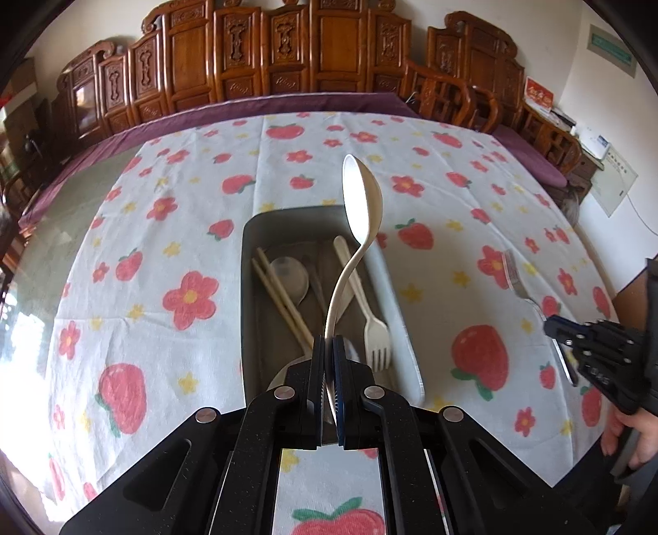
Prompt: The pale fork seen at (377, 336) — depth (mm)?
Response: 211 millimetres from the camera.

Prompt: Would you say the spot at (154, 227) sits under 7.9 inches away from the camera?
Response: nope

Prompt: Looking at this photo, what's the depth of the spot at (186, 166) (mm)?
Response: I'd estimate 381 millimetres.

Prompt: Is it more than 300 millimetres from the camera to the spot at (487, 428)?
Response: nope

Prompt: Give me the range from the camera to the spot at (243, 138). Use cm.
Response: 43.6 centimetres, roughly.

